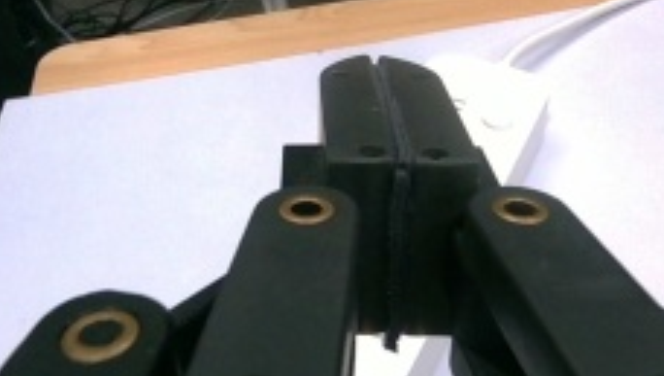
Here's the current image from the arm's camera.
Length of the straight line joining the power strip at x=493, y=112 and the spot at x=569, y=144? 5.6 cm
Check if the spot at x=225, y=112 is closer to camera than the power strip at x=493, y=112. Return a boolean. false
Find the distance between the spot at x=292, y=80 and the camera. 39.5 cm
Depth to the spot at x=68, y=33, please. 185.1 cm
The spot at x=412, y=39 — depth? 42.2 cm
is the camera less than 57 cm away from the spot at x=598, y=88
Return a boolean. true
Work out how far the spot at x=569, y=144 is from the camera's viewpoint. 33.7 cm
